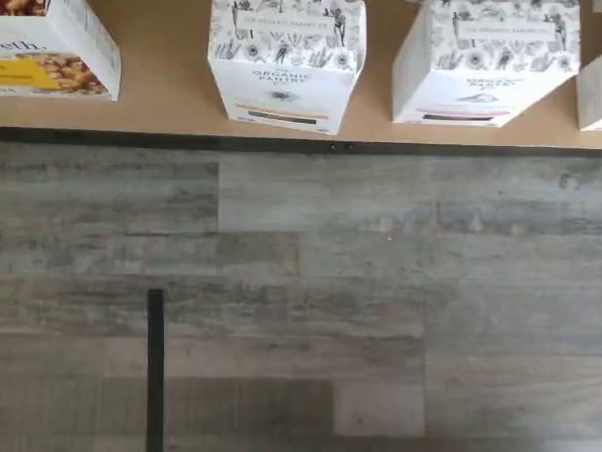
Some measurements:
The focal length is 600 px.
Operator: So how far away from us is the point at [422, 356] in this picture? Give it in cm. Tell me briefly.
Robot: 71.0cm or so.
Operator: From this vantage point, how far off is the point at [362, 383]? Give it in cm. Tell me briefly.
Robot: Around 70.6cm.
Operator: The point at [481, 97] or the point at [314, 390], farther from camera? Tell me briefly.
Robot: Probably the point at [314, 390].
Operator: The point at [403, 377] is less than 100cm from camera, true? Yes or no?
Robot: Yes
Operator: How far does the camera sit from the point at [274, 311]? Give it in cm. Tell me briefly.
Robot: The camera is 71.4cm from the point at [274, 311].
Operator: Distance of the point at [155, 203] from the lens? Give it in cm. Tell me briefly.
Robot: Approximately 72.5cm.
